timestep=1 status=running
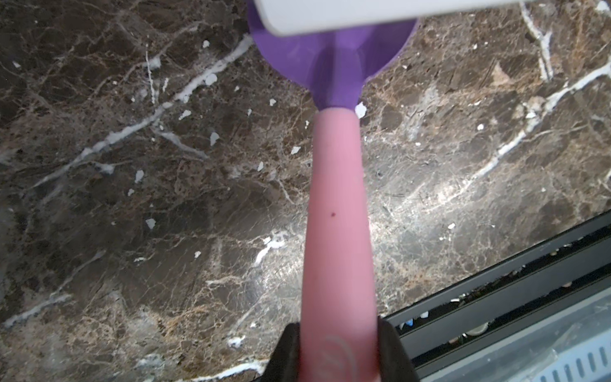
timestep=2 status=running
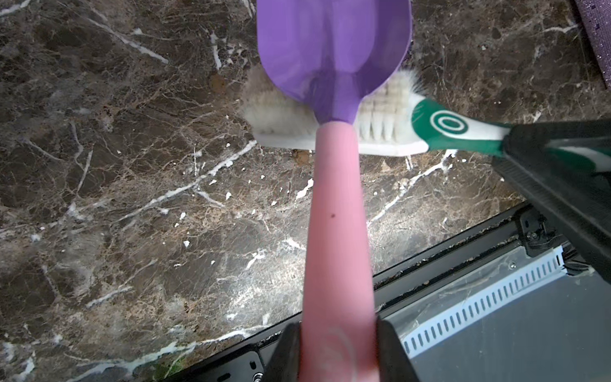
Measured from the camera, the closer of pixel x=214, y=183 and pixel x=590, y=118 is pixel x=214, y=183.
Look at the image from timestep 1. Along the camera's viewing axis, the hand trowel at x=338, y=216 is 87 millimeters out.
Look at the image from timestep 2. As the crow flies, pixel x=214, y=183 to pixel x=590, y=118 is 591 millimeters.
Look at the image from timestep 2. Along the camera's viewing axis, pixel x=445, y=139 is 124 millimeters out.
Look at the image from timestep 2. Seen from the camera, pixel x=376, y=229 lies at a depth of 374 millimeters.
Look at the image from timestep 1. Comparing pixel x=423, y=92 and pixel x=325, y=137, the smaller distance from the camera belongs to pixel x=325, y=137.
